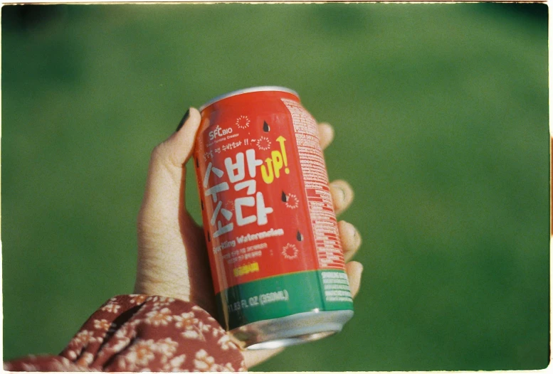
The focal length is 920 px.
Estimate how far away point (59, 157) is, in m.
0.619
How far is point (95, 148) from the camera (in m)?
0.629
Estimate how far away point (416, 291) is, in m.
0.613
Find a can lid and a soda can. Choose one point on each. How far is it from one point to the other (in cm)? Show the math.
Can lid: pixel (248, 92), depth ≈ 47.4 cm
Soda can: pixel (270, 219), depth ≈ 45.6 cm
Gap across the image ≈ 6.6 cm
Depth gap = 47.4 − 45.6 = 1.8 cm
Total distance = √(gap across the image² + depth gap²) = √(6.6² + 1.8²) = 6.8 cm
